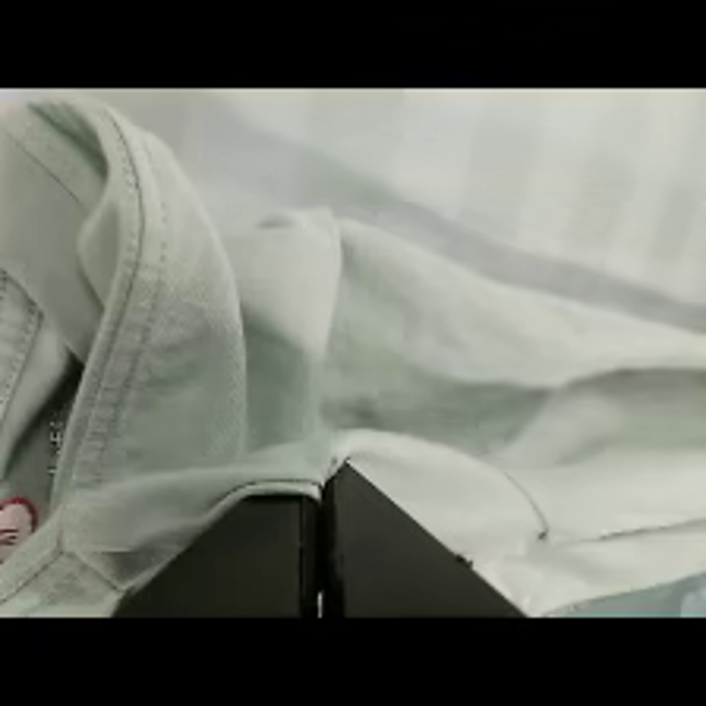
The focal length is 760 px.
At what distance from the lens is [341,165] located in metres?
0.241

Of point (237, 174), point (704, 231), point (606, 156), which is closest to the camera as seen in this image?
point (237, 174)

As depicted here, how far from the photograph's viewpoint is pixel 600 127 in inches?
12.61

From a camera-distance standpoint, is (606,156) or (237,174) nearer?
(237,174)

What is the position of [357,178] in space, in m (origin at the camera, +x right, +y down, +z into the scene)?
(0.009, -0.061, 0.246)

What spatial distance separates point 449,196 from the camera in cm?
27.6

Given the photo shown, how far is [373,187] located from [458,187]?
4.2 centimetres

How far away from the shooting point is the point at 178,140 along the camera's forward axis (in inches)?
7.98

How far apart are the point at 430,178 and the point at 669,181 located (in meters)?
0.169

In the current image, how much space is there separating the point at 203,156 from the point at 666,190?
25.9 centimetres

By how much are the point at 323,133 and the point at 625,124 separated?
169 mm

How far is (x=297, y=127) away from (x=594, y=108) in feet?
0.499

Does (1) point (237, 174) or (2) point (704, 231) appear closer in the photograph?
(1) point (237, 174)

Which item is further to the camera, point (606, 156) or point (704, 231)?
point (704, 231)

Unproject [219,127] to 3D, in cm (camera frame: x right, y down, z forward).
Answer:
(-3.0, -6.6, 20.9)

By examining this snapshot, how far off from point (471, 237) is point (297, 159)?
9.0 centimetres

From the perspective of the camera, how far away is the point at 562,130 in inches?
12.02

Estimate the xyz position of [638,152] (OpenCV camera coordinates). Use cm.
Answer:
(14.1, -9.7, 34.5)

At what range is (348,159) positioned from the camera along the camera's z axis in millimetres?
241

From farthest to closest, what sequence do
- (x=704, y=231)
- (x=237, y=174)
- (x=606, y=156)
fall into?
(x=704, y=231) > (x=606, y=156) > (x=237, y=174)

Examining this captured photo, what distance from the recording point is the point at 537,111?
0.291 m

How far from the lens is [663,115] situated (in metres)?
0.347

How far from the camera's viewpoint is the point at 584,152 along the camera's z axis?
0.320 m
